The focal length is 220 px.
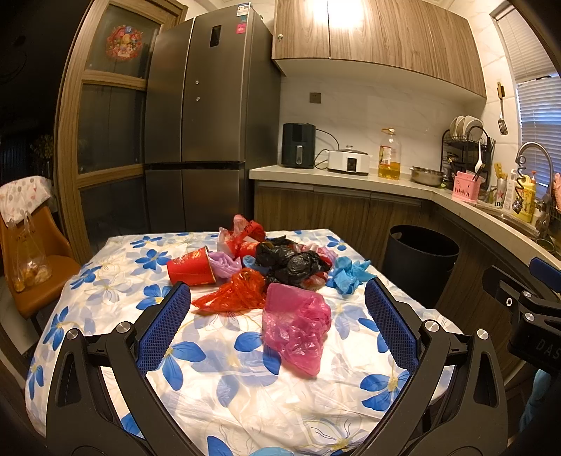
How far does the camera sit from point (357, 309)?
13.58 inches

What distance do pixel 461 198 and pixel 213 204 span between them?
131.1cm

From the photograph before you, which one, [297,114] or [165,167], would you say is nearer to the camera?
[165,167]

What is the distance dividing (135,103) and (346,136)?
1.52 metres

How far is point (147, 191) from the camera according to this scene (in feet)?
3.93

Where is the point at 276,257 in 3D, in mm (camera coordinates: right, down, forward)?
(-3, 55, 344)

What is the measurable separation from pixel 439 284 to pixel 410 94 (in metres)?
1.49

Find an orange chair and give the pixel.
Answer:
(58,268)

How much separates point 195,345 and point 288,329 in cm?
13.2

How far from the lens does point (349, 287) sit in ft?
1.26

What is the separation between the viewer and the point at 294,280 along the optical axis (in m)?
0.33

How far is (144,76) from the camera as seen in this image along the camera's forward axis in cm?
98.2

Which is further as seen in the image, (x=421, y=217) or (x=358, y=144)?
(x=358, y=144)

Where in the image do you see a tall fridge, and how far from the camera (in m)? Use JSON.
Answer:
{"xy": [207, 116], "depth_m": 0.942}

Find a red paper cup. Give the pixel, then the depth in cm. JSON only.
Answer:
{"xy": [191, 269], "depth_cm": 35.4}

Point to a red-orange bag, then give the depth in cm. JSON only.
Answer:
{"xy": [235, 293], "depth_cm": 31.8}

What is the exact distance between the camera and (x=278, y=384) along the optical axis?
8.22 inches

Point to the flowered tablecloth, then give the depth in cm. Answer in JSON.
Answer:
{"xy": [228, 393], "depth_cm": 18.5}

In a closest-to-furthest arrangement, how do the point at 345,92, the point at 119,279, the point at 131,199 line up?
the point at 119,279 → the point at 131,199 → the point at 345,92

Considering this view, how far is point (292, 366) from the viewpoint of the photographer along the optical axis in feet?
0.79

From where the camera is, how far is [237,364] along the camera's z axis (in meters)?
0.23

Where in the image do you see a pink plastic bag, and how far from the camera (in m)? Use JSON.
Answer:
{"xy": [298, 326], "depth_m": 0.249}

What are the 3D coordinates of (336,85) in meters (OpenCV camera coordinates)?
(0.439, -1.034, 1.319)
